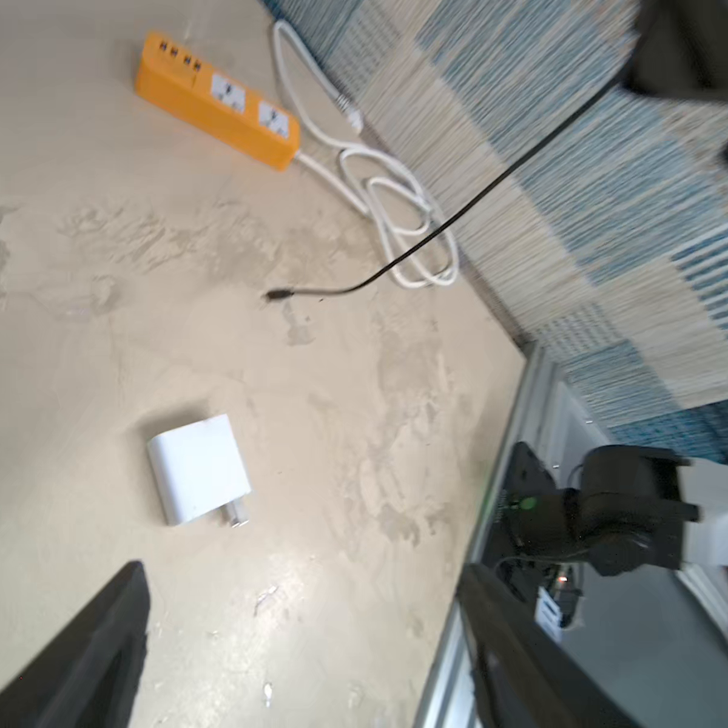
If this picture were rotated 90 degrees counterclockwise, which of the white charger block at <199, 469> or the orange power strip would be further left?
The orange power strip.

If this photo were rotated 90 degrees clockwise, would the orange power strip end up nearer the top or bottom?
Top.

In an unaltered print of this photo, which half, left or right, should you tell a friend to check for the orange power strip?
Left.

